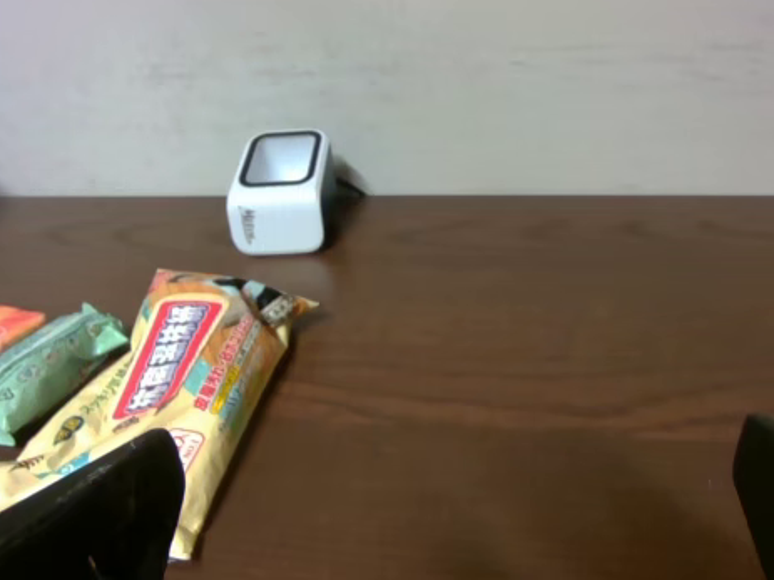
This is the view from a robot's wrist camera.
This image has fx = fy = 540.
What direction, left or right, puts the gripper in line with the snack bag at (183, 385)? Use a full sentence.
To line up with the snack bag at (183, 385), the gripper must shift left.
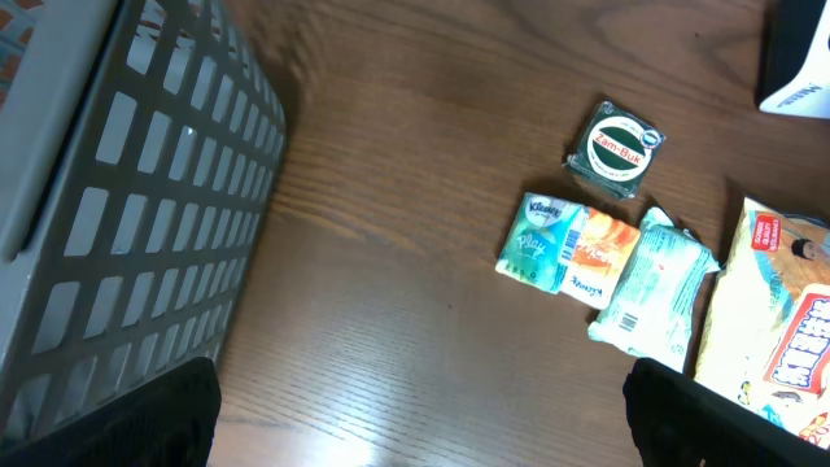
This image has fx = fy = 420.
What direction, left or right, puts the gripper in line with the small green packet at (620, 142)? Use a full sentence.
To line up with the small green packet at (620, 142), the gripper must shift right.
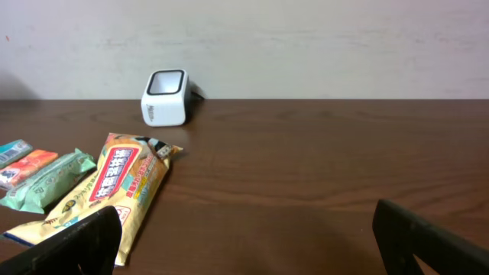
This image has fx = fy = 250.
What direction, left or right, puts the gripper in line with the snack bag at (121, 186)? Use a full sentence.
To line up with the snack bag at (121, 186), the gripper must shift left.
